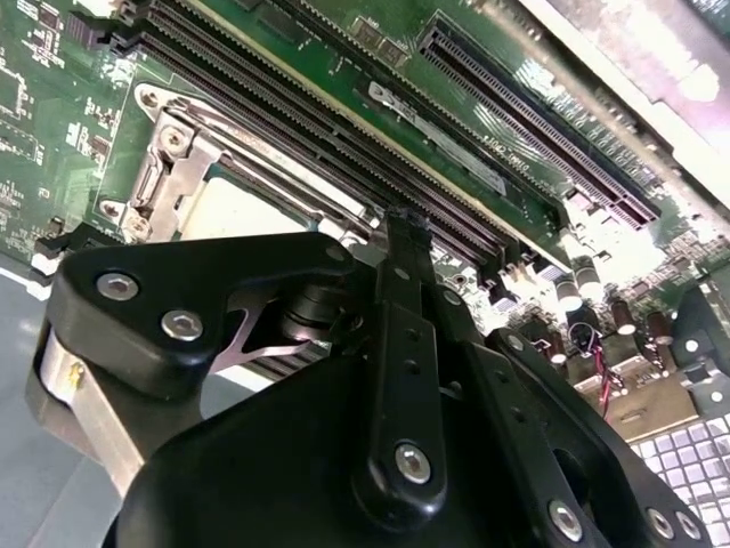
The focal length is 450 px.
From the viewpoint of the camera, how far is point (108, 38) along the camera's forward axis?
0.12 meters

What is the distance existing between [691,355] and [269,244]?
0.536ft

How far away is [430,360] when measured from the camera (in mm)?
86

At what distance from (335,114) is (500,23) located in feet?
0.17

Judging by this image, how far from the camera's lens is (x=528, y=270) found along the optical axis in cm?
15.2

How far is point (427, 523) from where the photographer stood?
0.204ft

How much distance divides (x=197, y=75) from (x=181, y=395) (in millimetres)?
99

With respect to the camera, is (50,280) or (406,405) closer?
(406,405)

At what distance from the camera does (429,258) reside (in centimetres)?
13.3

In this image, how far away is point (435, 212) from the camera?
0.507 feet

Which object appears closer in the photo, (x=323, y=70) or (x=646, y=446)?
(x=323, y=70)

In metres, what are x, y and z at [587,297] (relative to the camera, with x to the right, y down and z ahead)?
(0.082, 0.009, 0.164)

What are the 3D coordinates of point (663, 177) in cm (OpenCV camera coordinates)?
(9.2, -2.9, 13.8)

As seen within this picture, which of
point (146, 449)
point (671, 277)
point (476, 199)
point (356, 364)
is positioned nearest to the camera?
point (146, 449)

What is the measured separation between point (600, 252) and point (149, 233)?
16.8 cm

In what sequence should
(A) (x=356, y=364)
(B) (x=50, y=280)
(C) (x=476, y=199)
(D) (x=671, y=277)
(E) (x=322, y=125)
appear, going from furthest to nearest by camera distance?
(B) (x=50, y=280) > (D) (x=671, y=277) > (E) (x=322, y=125) > (C) (x=476, y=199) > (A) (x=356, y=364)

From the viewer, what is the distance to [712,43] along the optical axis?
53 mm

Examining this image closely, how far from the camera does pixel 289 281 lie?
100 millimetres

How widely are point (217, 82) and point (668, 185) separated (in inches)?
5.55

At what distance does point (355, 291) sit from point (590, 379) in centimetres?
12.6

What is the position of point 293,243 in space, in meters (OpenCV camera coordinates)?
(-0.017, -0.007, 0.109)

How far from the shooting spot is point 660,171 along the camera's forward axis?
0.447ft

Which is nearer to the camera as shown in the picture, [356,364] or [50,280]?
[356,364]
